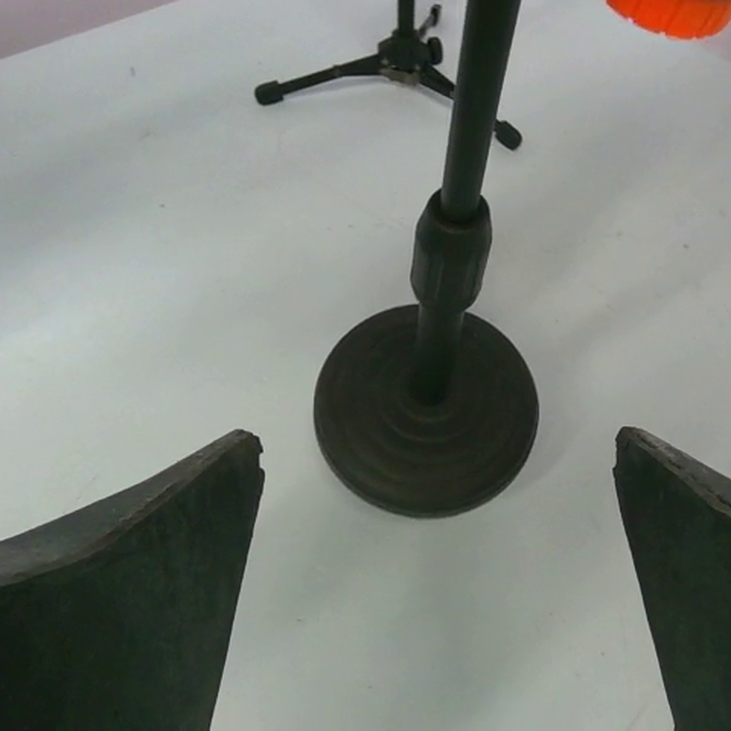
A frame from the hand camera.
> Which of the clip stand at pixel (427, 392) and the stand pole at pixel (468, 105) is closer to the fingertips?
stand pole
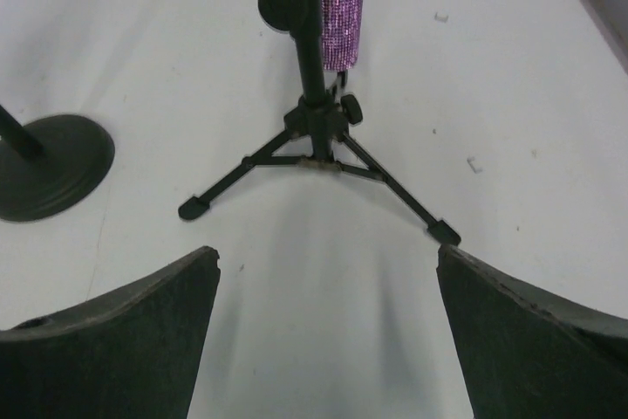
> Which of the purple microphone and the clip stand at pixel (44, 168) is closer to the fingertips?
purple microphone
